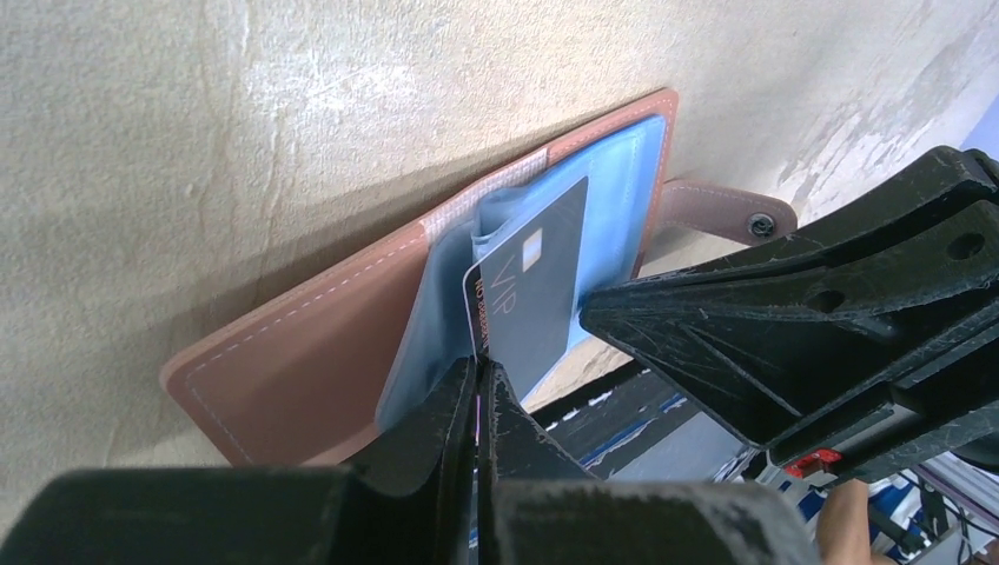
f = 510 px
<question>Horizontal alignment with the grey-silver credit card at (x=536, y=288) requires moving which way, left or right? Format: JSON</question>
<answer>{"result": "right"}</answer>
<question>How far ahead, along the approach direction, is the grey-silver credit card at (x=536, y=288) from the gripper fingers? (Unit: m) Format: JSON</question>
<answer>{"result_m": 0.022}</answer>
